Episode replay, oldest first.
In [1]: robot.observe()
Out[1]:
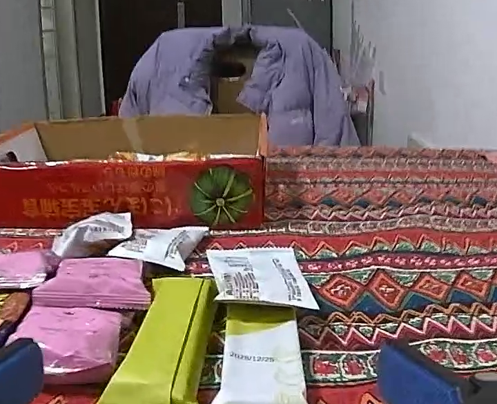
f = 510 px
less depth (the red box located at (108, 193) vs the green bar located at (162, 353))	The green bar
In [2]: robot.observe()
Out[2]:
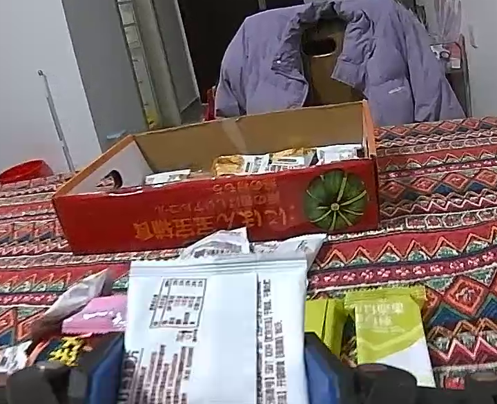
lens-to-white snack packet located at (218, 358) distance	12.4 centimetres
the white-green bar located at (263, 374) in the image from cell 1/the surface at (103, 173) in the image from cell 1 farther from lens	The surface at (103, 173) in the image from cell 1
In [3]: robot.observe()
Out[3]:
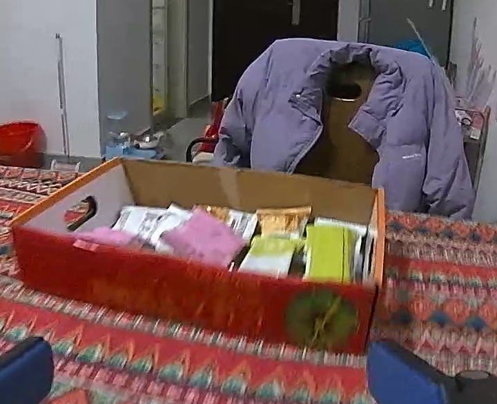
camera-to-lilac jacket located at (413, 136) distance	116.1 centimetres
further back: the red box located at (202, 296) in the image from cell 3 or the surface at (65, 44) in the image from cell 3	The surface at (65, 44) in the image from cell 3
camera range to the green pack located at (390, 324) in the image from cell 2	29.9 centimetres
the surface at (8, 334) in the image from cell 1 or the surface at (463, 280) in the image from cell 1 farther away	The surface at (463, 280) in the image from cell 1
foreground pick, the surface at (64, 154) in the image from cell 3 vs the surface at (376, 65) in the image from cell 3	The surface at (376, 65) in the image from cell 3
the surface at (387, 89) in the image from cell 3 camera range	116.4 centimetres
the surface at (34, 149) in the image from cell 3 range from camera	288.9 centimetres
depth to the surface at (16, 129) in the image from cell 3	289.1 centimetres
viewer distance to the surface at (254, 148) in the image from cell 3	132.3 centimetres
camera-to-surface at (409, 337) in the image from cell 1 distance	30.4 centimetres
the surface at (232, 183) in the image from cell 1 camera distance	45.4 centimetres
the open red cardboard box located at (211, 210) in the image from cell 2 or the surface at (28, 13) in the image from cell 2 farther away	The surface at (28, 13) in the image from cell 2
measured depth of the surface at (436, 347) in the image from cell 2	29.6 centimetres
